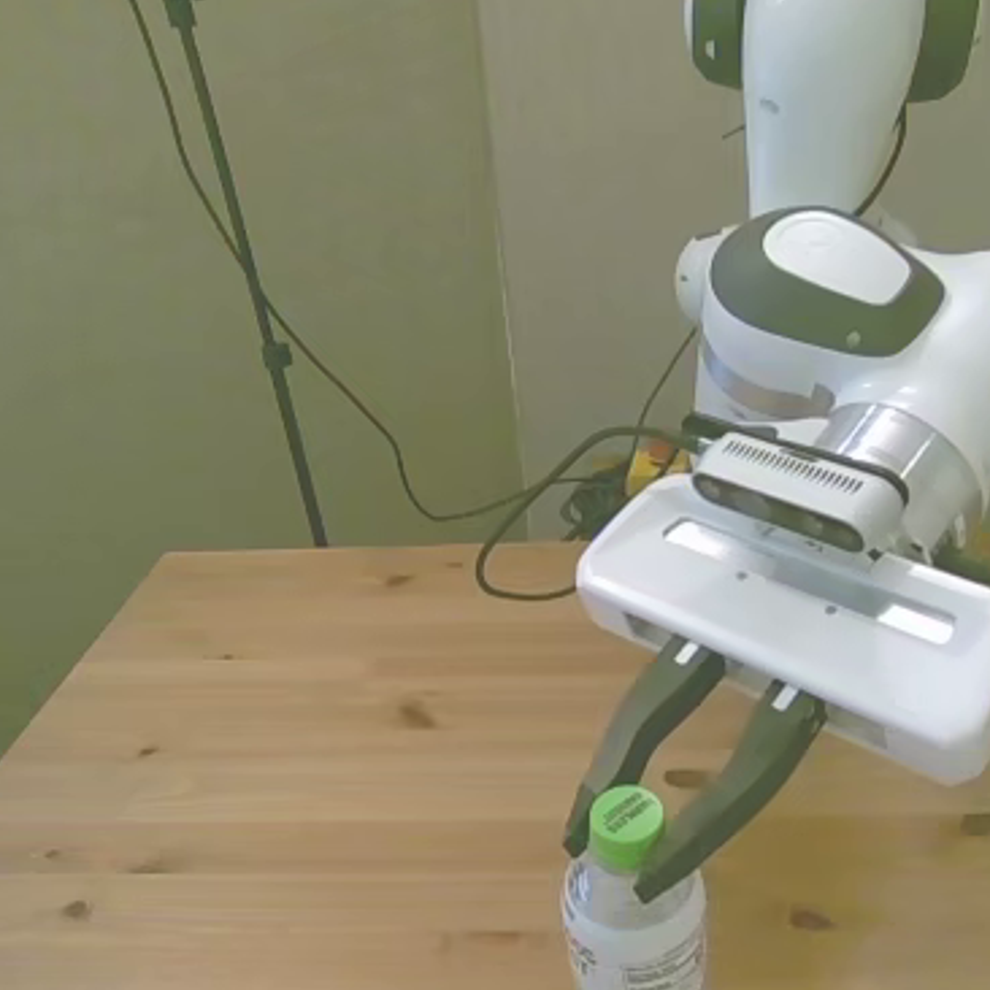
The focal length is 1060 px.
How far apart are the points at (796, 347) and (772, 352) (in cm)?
1.3
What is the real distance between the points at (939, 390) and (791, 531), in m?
0.092
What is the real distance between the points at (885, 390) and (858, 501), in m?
0.062
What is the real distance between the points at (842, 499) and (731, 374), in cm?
10.6
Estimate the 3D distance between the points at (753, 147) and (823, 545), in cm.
31.7
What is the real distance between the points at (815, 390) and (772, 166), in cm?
21.6
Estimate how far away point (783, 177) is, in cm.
64.1
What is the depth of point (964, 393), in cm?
46.7
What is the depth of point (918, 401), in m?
0.464
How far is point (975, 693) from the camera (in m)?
0.393
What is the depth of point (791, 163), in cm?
63.6
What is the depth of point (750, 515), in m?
0.475
